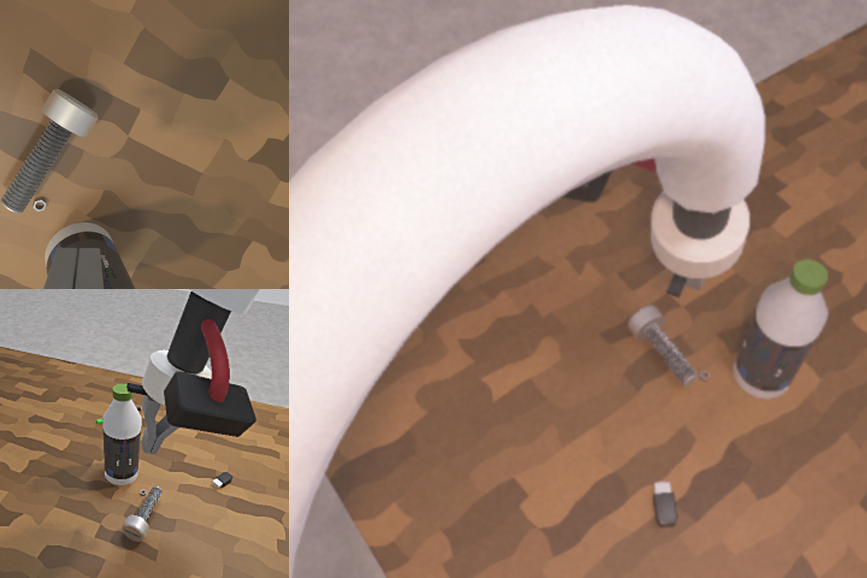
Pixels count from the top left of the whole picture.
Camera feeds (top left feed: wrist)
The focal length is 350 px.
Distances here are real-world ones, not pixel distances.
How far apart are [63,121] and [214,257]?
0.229 meters

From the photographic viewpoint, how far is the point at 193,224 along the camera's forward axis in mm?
343

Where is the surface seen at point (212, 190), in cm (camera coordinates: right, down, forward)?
(6.4, 4.3, 33.7)

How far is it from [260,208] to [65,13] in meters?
0.265

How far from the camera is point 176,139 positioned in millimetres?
307

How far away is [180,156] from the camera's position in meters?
0.314

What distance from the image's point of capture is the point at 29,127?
0.258 meters

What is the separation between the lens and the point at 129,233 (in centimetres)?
32.0

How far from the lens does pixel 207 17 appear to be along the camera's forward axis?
0.926 feet

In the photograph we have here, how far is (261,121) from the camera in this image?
33.2cm

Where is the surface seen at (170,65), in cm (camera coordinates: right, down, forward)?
(2.1, -6.4, 28.4)

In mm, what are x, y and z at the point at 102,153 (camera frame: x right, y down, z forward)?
(-35, 8, 286)

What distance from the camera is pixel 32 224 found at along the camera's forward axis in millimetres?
283

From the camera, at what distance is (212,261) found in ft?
1.203
